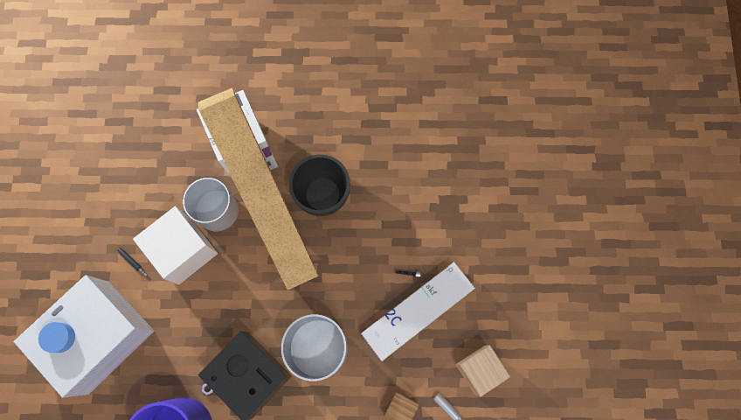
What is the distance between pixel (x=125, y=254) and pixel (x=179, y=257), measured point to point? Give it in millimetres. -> 102
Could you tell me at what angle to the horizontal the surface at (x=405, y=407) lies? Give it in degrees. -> 0
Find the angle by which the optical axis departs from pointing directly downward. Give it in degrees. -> 13
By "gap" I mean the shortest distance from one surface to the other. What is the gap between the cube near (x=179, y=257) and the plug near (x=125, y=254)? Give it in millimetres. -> 22
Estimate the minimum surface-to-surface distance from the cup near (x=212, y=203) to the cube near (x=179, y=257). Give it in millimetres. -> 5
